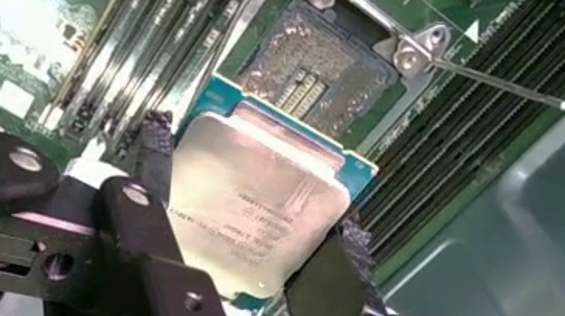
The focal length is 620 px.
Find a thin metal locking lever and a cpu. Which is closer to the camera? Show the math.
Thin metal locking lever: pixel (502, 82), depth ≈ 21.1 cm
Cpu: pixel (266, 182), depth ≈ 14.1 cm
Comparison: 14.1 < 21.1
Closer: cpu
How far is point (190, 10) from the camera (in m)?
0.227
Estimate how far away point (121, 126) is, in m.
0.253
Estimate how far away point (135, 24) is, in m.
0.230
